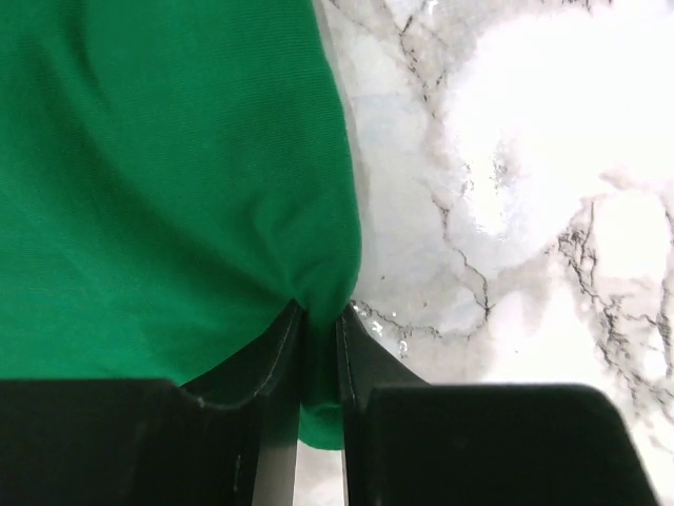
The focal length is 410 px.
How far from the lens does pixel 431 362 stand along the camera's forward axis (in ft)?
0.55

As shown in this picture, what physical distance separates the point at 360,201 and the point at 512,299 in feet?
0.23

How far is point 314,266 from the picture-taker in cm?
14.0

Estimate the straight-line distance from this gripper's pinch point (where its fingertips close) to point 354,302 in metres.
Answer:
0.01

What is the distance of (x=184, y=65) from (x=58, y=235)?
0.08 m

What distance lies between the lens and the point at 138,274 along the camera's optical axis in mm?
149

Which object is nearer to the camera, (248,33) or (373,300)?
(248,33)

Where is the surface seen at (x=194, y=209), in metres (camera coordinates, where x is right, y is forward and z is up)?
(-0.050, 0.142, 0.017)

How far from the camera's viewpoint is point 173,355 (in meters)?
0.16

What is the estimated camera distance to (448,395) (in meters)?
0.03

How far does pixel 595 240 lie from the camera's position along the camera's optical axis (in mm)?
149

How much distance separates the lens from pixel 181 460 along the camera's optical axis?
0.136 ft

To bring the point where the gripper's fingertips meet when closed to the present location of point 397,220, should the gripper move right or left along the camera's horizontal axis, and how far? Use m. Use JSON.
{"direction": "right", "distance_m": 0.027}

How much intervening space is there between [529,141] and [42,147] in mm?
161

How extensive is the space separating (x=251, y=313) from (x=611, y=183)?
5.30 inches

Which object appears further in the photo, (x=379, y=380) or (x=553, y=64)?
(x=553, y=64)

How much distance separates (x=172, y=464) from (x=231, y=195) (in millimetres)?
110

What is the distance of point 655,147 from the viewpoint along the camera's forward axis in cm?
13.6

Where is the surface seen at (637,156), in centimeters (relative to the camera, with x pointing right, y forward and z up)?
(10.0, 13.7, 3.4)

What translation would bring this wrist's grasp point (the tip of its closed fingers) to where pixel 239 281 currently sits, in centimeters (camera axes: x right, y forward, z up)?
(-3.0, 0.0, 1.0)

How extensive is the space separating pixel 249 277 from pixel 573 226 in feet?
0.39

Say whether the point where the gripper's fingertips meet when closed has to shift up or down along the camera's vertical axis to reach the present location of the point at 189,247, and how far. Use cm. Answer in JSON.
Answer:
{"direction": "up", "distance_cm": 2.3}

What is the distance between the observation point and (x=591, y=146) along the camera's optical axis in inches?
5.35

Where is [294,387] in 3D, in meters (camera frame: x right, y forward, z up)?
(-0.011, 0.102, -0.032)

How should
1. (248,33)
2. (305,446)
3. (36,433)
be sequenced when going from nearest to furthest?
(36,433)
(248,33)
(305,446)

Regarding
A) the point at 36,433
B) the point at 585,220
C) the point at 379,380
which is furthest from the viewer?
the point at 585,220

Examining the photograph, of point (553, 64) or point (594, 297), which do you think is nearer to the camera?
point (553, 64)
